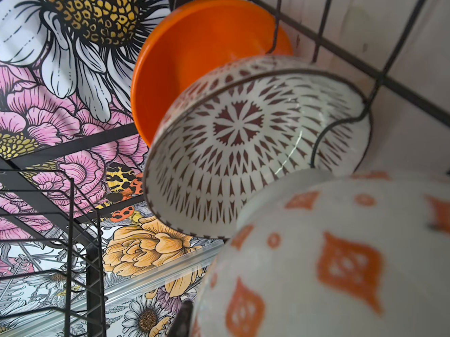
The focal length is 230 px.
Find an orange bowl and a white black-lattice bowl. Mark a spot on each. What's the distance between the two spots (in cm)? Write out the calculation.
Orange bowl: pixel (218, 30), depth ≈ 13.8 cm
White black-lattice bowl: pixel (240, 128), depth ≈ 15.2 cm
Offset in the image plane ≈ 5.4 cm
Depth offset = 15.2 - 13.8 = 1.4 cm
Straight-line distance = √(offset in the image plane² + depth offset²) = √(5.4² + 1.4²) = 5.6 cm
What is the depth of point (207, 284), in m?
0.072
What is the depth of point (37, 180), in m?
0.328
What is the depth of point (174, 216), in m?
0.136
